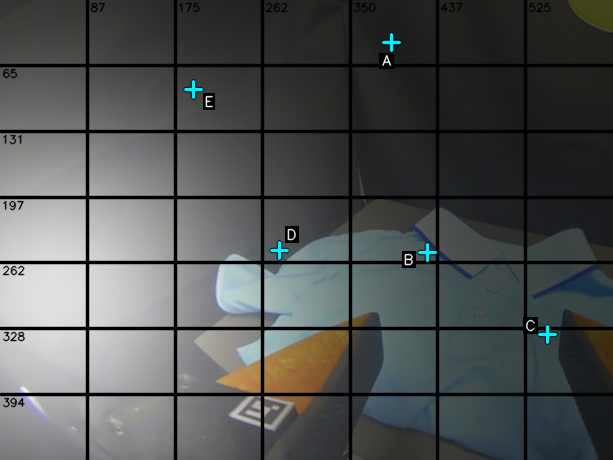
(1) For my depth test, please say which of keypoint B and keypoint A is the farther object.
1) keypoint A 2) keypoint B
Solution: 1
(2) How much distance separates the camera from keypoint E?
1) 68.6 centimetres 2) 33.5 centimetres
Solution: 1
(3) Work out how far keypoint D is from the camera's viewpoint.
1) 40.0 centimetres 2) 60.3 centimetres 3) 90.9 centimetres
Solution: 3
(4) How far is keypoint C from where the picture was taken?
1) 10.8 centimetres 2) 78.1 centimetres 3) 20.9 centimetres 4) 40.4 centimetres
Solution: 3
